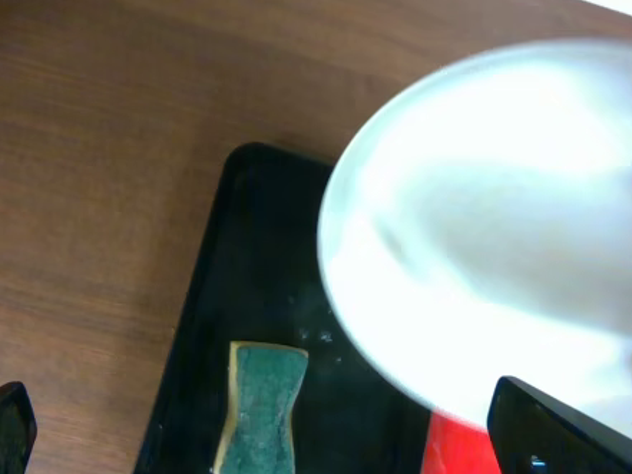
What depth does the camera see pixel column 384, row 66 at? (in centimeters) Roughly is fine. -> Pixel column 384, row 66 sits about 43 centimeters away.
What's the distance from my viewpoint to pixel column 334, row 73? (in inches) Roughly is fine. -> 16 inches, roughly.
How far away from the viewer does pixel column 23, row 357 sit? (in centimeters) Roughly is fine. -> Somewhere near 31 centimeters.
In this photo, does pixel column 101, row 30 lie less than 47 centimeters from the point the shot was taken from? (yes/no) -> yes
